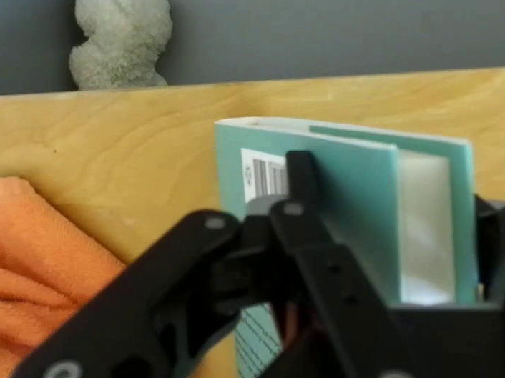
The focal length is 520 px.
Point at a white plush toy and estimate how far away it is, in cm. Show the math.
Position in the image: (121, 3)
Opposite edges: (79, 25), (170, 34)
Span in pixels = sqrt((170 - 79)^2 + (34 - 25)^2) = 91 px
Real span ≈ 8.4 cm
Depth = focal length * real span / span in pixels = 520 * 8.4 / 91 = 48.0 cm
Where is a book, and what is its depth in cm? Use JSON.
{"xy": [394, 175], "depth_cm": 12.9}
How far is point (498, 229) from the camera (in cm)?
11.9
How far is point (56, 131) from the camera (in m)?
0.312
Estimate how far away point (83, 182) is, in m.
0.310
